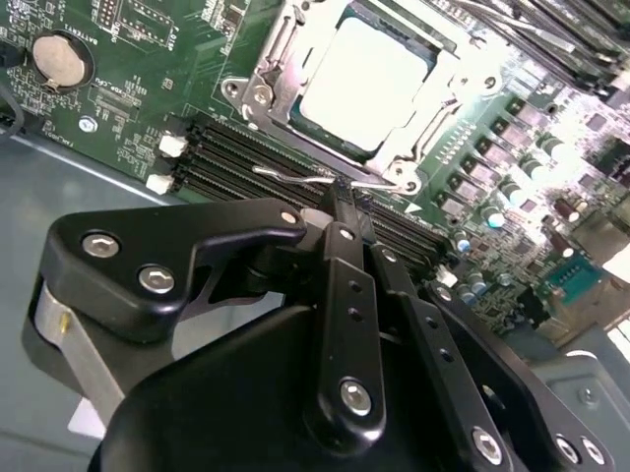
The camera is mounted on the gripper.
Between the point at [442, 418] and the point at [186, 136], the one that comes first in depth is the point at [442, 418].
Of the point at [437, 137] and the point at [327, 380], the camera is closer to the point at [327, 380].
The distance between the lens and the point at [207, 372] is six centimetres.
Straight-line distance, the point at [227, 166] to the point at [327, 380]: fourteen centimetres.
